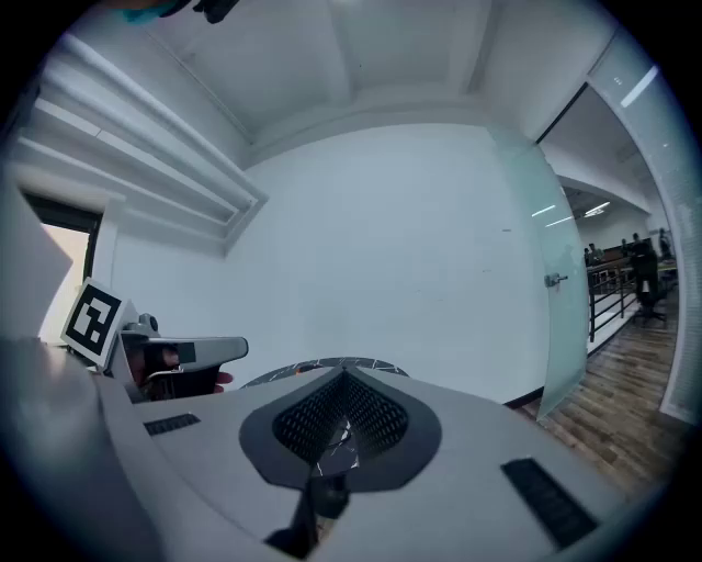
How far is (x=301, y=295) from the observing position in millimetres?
1069

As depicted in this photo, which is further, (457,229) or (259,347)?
(259,347)

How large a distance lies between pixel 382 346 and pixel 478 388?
0.76m

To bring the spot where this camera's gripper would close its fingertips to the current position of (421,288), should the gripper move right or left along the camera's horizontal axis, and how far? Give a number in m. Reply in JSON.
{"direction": "right", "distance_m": 0.438}

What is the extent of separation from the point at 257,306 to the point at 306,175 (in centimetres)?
106.6

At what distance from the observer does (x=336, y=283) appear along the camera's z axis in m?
1.04

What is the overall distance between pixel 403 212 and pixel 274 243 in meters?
0.92

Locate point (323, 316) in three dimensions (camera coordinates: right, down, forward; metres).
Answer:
(-0.174, 0.214, 1.036)

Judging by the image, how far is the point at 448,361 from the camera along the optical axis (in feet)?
2.93

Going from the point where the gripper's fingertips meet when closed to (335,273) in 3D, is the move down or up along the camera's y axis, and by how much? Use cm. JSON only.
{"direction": "up", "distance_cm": 11.2}

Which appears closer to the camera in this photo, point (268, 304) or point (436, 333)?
point (436, 333)

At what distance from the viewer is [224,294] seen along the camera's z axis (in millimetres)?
1181

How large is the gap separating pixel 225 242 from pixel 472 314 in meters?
1.94

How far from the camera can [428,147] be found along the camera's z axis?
3.268 feet

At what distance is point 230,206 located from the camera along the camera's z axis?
1.11 m

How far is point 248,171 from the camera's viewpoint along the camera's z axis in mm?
1222

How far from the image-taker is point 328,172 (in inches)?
43.14

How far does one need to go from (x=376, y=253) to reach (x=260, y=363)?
1163mm

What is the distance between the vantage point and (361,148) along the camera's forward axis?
1073 mm

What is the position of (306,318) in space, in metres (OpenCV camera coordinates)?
(-0.287, 0.234, 1.054)

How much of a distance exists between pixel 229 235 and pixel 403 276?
1407mm

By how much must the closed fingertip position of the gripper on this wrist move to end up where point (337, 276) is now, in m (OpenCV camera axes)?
(-0.076, -0.098, 0.932)

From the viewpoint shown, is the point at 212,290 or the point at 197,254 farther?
the point at 212,290

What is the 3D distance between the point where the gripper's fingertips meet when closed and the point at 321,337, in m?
0.98

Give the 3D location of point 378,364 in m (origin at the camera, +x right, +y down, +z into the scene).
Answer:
(0.139, 0.396, 0.749)
